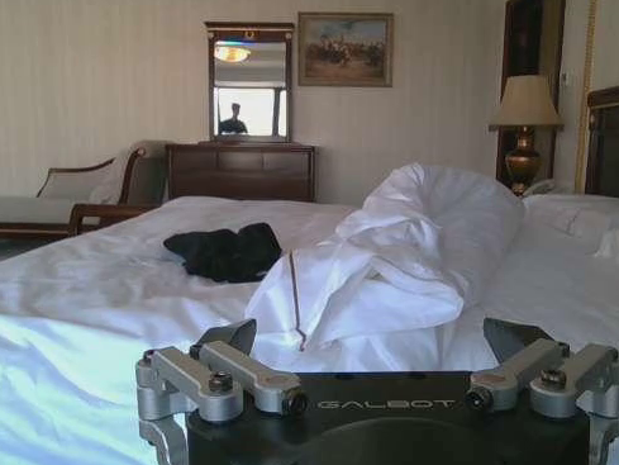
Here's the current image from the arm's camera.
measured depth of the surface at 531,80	111 inches
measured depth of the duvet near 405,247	29 inches
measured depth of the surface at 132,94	171 inches
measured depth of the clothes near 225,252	46 inches
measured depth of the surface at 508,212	56 inches
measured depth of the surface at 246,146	153 inches
